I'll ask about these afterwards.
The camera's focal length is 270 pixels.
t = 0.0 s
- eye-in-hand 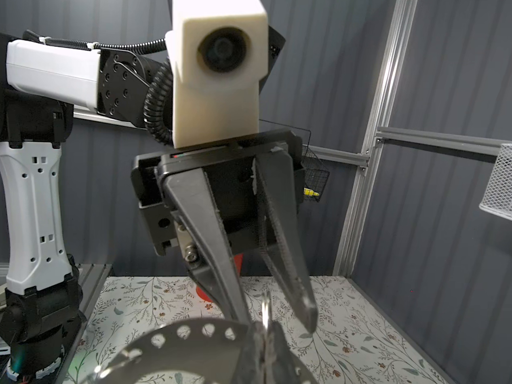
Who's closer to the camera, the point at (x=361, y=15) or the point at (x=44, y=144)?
point at (x=44, y=144)

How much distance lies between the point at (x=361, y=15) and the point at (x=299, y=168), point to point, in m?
0.802

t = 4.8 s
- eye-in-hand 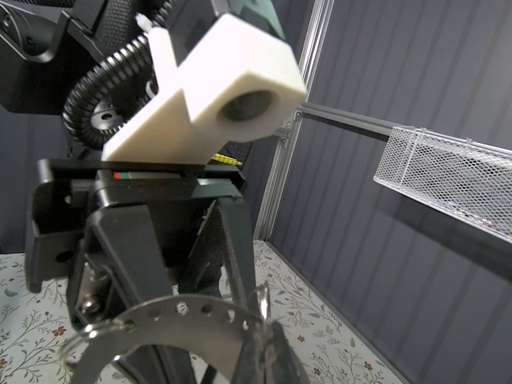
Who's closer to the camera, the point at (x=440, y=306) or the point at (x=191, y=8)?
point at (x=191, y=8)

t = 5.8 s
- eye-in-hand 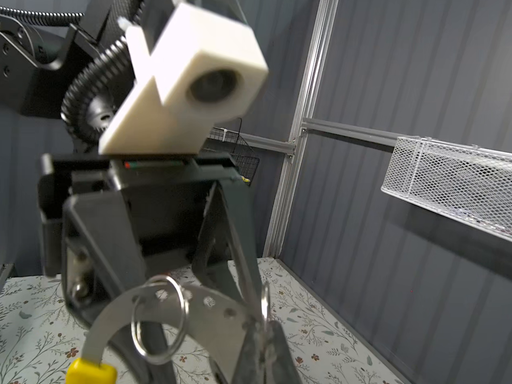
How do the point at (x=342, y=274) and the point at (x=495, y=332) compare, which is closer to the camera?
point at (x=495, y=332)

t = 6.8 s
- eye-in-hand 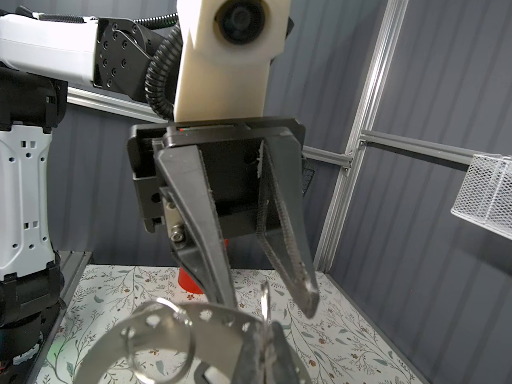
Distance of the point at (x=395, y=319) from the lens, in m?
0.715

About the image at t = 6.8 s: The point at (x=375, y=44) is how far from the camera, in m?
0.834

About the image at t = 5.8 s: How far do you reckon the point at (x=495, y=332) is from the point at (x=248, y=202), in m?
0.583

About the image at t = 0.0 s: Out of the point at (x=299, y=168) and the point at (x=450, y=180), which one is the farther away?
point at (x=450, y=180)

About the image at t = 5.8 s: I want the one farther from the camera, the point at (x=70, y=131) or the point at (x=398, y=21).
point at (x=398, y=21)

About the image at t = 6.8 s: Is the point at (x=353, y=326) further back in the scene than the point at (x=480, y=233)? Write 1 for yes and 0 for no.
1

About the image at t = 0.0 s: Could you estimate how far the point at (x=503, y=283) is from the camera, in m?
0.513

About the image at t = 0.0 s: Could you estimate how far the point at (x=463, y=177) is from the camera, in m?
0.596

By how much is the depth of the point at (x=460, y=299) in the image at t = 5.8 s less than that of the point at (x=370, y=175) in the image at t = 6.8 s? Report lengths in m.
0.325

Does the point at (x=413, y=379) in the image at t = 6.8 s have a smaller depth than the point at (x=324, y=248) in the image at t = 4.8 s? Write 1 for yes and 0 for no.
1

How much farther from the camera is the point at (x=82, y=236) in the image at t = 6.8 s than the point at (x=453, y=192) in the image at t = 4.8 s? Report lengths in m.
0.293

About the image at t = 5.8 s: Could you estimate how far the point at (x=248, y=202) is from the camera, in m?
0.155

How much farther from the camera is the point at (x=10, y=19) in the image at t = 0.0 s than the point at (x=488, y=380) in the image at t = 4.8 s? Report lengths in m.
0.108

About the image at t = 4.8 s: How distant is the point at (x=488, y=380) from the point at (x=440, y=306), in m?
0.123

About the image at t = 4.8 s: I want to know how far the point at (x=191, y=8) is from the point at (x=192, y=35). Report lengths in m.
0.008

